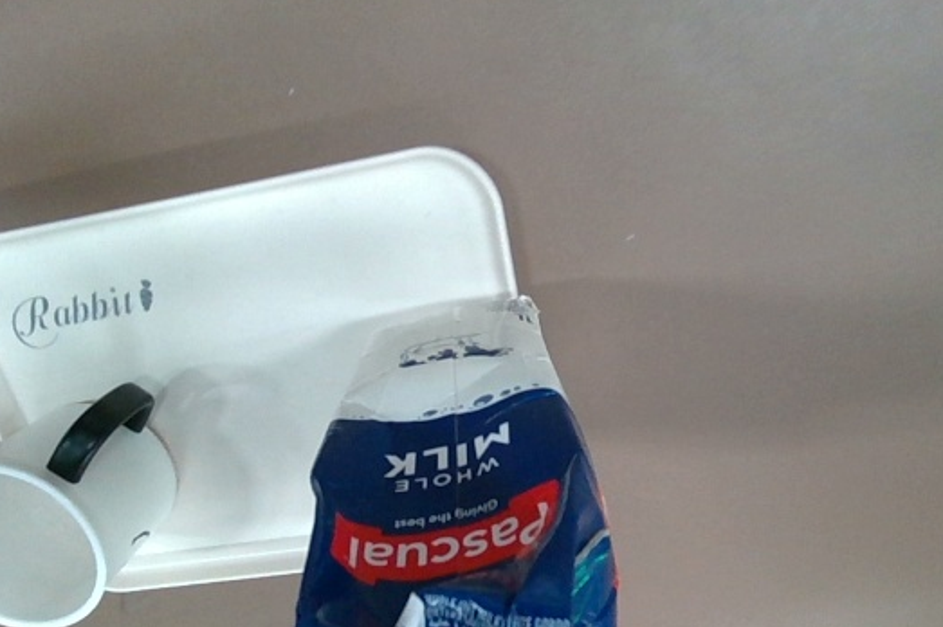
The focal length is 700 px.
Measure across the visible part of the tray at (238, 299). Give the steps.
Physical size ≈ 22.5 cm
Opposite edges: (204, 193), (281, 573)
Size in pixels = √((281 − 204)² + (573 − 193)²) = 388 px
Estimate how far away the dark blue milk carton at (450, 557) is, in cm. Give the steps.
Physical size ≈ 6.3 cm
Opposite edges: (299, 596), (605, 518)
Size in pixels = √((605 − 299)² + (596 − 518)²) = 316 px
Distance from the camera = focal length × physical size ÷ size in pixels = 700 × 6.3 ÷ 316 = 14.0 cm
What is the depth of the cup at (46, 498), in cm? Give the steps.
Physical size ≈ 9.2 cm
Opposite edges: (13, 434), (99, 599)
Size in pixels = √((99 − 13)² + (599 − 434)²) = 186 px
Distance from the camera = focal length × physical size ÷ size in pixels = 700 × 9.2 ÷ 186 = 34.6 cm
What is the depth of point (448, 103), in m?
0.32
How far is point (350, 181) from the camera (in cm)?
33.5
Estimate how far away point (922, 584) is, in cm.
41.1
